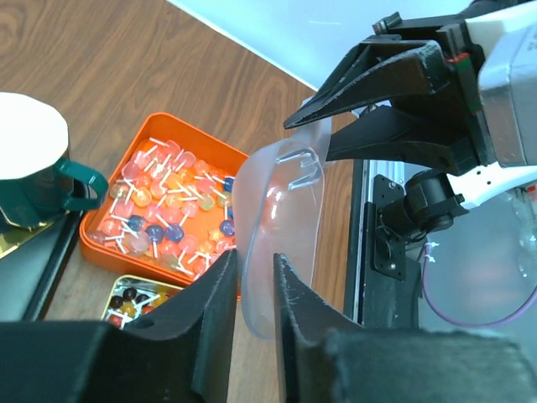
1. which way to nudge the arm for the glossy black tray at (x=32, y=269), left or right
Left
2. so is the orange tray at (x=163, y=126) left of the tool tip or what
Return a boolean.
True
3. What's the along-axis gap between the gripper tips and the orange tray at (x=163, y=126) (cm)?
26.9 centimeters
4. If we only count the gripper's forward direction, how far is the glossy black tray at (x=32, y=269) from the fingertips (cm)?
8.3 centimeters
